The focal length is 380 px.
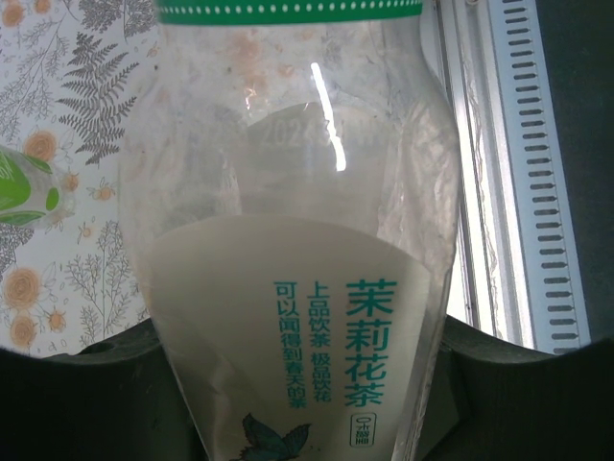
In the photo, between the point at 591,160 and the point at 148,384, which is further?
the point at 591,160

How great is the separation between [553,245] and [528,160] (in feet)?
0.242

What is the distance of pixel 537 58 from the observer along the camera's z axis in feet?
1.081

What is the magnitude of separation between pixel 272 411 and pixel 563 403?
0.047 m

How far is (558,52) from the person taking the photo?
0.327 m

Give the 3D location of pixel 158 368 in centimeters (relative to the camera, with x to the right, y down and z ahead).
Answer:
(-2.7, 2.6, 7.0)

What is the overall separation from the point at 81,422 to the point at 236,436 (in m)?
0.037

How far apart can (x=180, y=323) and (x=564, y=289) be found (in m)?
0.329

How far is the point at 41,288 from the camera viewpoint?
0.372m

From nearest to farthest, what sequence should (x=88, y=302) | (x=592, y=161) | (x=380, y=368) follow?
(x=380, y=368), (x=592, y=161), (x=88, y=302)

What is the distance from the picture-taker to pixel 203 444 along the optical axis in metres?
0.087

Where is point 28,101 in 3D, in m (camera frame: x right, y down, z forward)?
(-0.304, -0.144, 0.411)

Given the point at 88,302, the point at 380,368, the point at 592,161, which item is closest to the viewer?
the point at 380,368

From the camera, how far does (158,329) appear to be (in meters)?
0.071

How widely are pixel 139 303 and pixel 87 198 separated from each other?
0.406 ft

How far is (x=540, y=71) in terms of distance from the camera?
0.327m

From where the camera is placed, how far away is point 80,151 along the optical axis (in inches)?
15.34

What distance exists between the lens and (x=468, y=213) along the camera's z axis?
12.55 inches

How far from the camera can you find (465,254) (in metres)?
0.314

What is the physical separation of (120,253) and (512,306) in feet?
1.166

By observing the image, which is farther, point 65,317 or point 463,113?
point 65,317

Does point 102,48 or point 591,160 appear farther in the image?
point 102,48

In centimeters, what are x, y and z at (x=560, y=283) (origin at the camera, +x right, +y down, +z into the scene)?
(20.7, 4.2, 29.9)
